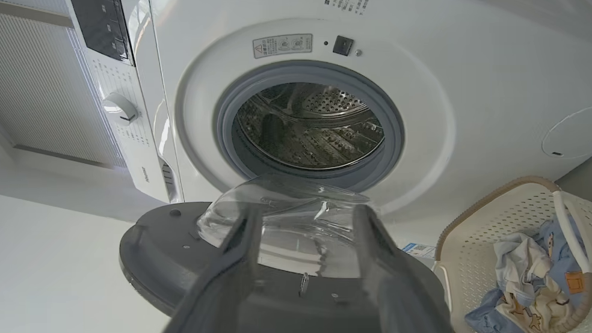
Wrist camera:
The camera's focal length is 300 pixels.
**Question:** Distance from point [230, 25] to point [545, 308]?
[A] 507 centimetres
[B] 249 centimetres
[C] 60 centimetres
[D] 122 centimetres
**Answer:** [C] 60 centimetres

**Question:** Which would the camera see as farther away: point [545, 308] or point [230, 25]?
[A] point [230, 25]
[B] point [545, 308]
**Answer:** [B] point [545, 308]

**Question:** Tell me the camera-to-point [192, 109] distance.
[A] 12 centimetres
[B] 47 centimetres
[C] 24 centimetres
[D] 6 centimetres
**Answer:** [B] 47 centimetres

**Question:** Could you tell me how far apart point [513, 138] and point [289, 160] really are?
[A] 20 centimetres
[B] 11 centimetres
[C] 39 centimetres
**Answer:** [C] 39 centimetres

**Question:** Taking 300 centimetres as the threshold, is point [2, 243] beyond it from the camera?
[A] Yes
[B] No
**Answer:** [B] No

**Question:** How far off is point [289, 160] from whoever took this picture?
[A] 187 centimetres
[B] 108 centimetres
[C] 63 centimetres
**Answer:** [C] 63 centimetres

